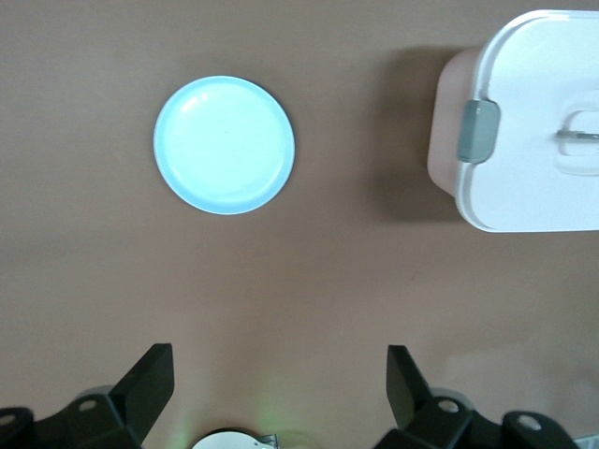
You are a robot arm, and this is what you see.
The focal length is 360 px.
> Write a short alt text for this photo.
Gripper above a plate and lidded container
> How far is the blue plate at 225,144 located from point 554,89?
39 cm
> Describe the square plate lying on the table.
The plate is actually round, not square.
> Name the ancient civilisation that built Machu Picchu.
The Inca
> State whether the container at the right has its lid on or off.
Its lid is on.
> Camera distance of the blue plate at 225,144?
50 cm
